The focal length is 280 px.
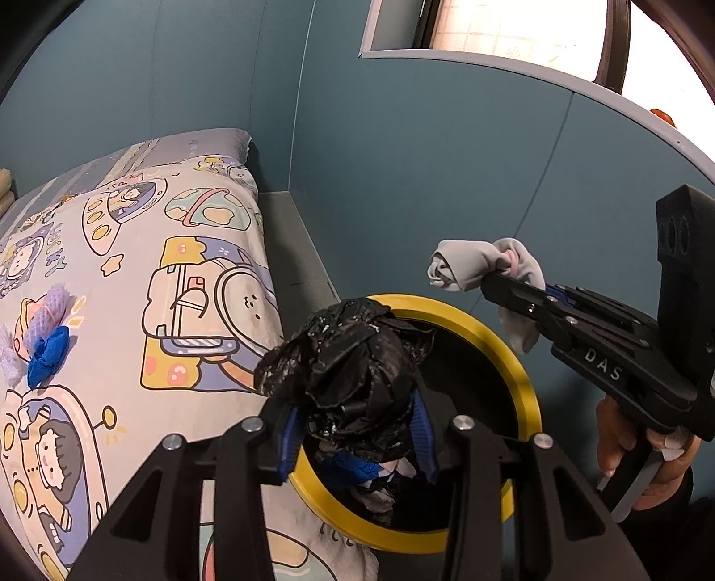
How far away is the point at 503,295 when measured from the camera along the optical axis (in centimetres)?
14.8

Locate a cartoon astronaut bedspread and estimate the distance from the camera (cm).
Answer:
(188, 286), 28.9 cm

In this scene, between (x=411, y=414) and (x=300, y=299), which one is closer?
(x=411, y=414)

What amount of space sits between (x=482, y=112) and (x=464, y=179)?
123 millimetres

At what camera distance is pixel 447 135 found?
40.2 centimetres

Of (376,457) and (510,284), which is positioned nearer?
(376,457)

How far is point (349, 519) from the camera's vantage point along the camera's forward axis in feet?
0.49

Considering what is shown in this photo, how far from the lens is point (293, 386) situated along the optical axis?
91 mm

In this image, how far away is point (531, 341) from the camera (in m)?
0.15

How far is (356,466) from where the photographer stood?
33.1 centimetres

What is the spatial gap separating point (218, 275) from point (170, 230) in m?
0.15

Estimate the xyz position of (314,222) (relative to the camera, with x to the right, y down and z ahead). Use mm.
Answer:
(-198, -371, 1213)

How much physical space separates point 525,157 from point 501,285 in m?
0.27

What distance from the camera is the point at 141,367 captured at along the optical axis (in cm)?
21.0

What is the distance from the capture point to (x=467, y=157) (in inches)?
14.96

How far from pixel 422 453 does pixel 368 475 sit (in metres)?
0.32

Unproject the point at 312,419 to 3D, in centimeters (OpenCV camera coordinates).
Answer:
(-1.7, 4.3, 9.4)

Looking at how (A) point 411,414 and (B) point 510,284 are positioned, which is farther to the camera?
(B) point 510,284
